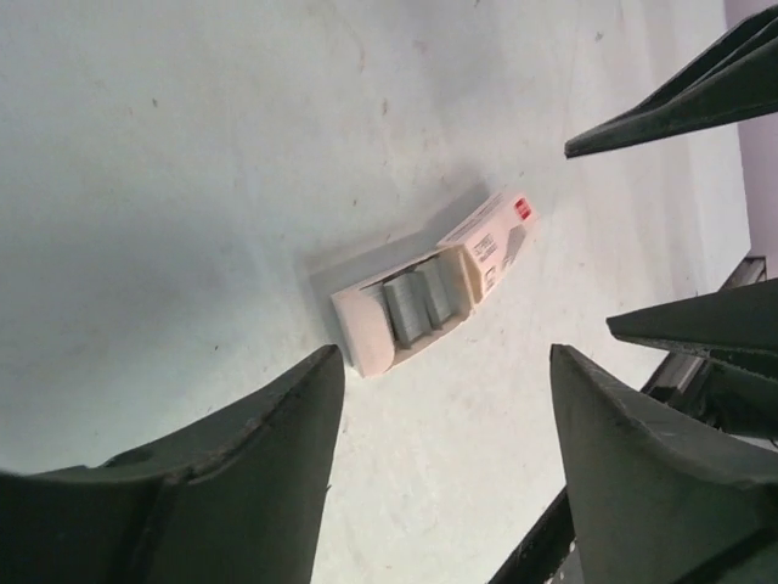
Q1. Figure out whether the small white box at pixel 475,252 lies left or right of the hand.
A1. Confirmed: right.

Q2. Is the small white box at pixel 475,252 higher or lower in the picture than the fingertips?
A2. In the picture, the small white box at pixel 475,252 appears higher than the fingertips.

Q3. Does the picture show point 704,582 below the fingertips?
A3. Yes.

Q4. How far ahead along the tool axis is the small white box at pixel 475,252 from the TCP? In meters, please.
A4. Still 0.067 m.

